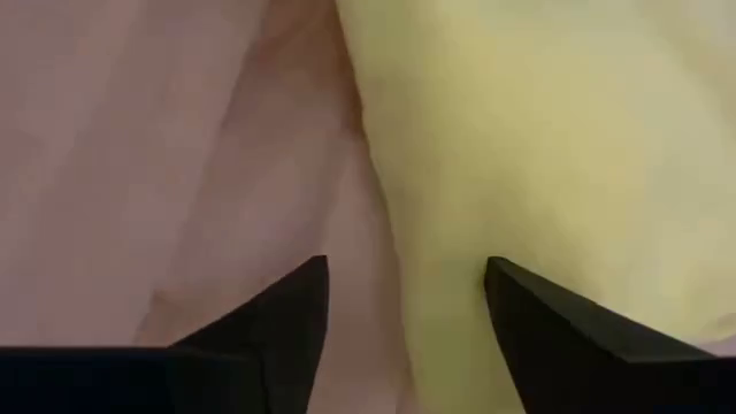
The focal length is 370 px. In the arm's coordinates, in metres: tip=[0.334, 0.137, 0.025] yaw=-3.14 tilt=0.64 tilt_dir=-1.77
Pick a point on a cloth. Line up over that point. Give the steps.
Cloth: at (188, 173)
Going straight down, the gripper lands at: (381, 282)
Offset right in the picture ≈ -0.075 m
Offset up in the picture ≈ 0.040 m
Picture right, in the arm's axes = (cos(yaw), sin(yaw)) = (cos(-3.14), sin(-3.14)) = (-1.000, -0.002)
Picture up, in the arm's axes = (-sin(yaw), cos(yaw)) = (0.002, -1.000)
Move = offset right · picture right + offset up · picture up = -0.075 · (-1.000, -0.002) + 0.040 · (0.002, -1.000) = (0.075, -0.040) m
Target = tip + move = (0.334, 0.137) + (0.075, -0.040) = (0.409, 0.097) m
Distance to move = √(0.075² + (-0.040)²) = 0.085 m
Lined up already (within 0.02 m)? 0.085 ≥ 0.02, so no
